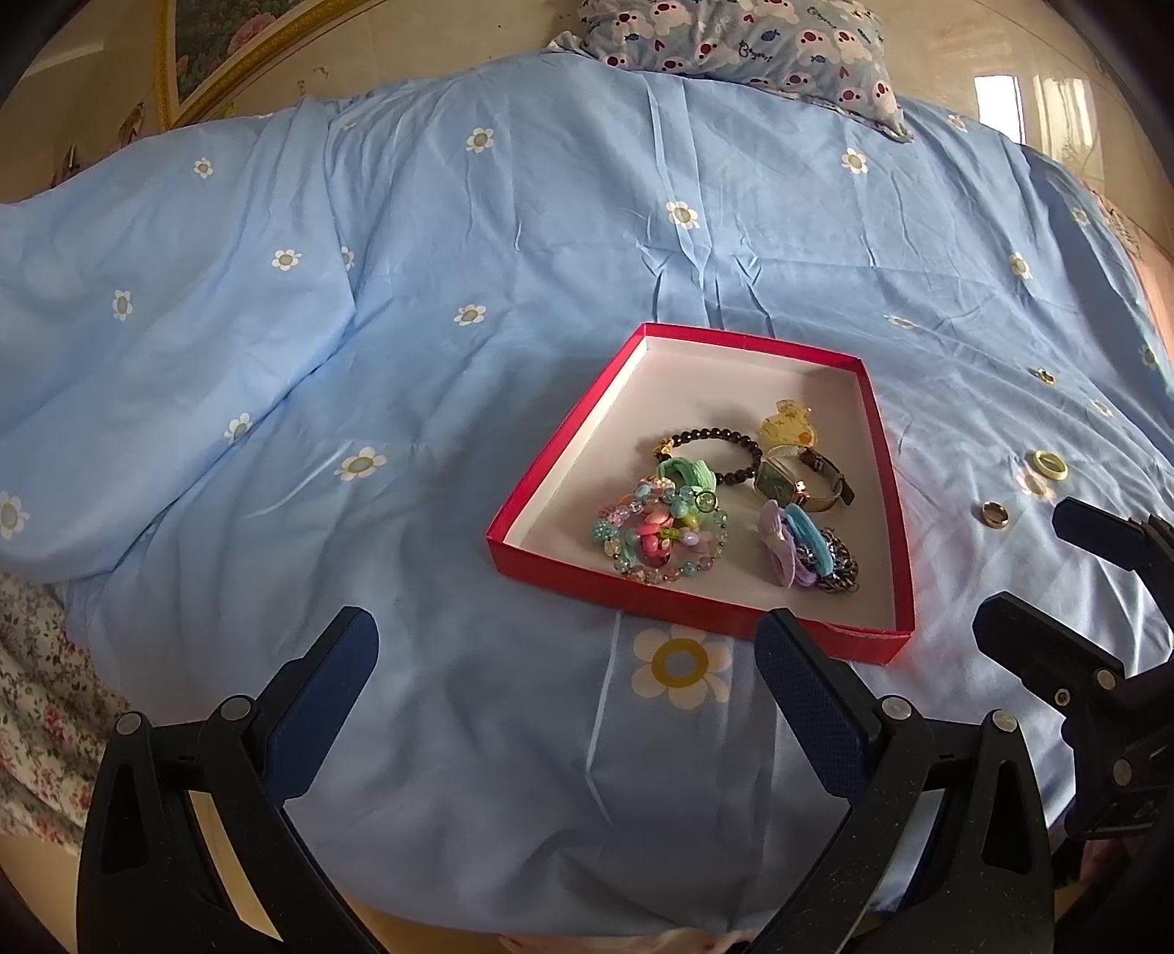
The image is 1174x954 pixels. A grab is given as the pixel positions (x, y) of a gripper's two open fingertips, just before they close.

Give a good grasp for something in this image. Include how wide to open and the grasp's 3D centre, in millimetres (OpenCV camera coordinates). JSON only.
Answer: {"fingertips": [[740, 545], [866, 562]], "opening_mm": 71, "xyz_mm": [123, 37, 209]}

